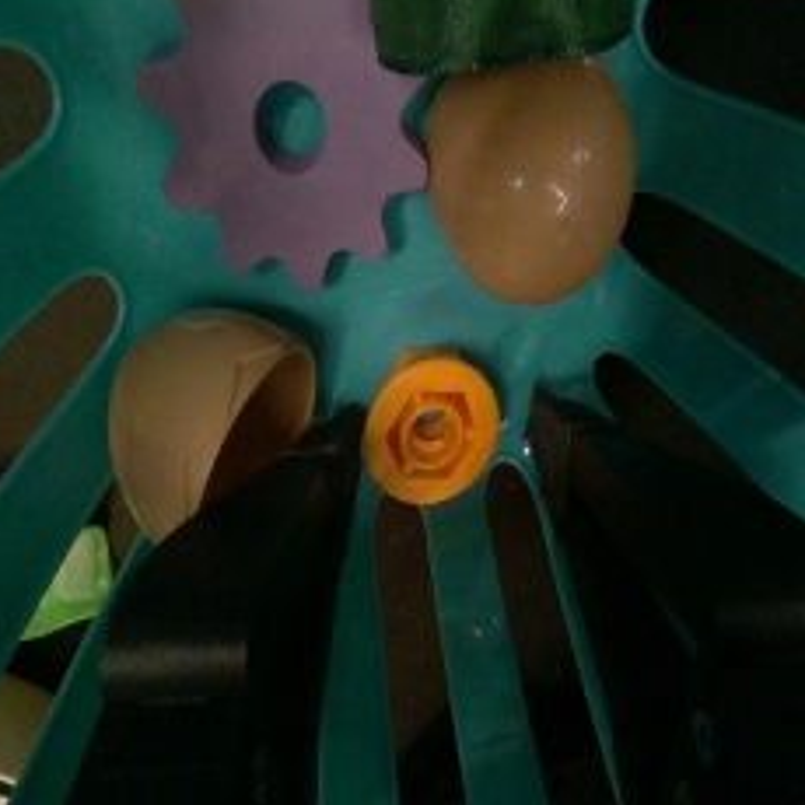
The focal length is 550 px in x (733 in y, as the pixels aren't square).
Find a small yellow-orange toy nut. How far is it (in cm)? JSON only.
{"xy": [432, 428], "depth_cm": 14.0}
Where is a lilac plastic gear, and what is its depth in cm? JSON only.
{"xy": [211, 124], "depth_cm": 10.2}
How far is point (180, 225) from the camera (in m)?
0.118
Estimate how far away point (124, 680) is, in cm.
7.0
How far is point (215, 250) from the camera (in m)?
0.121
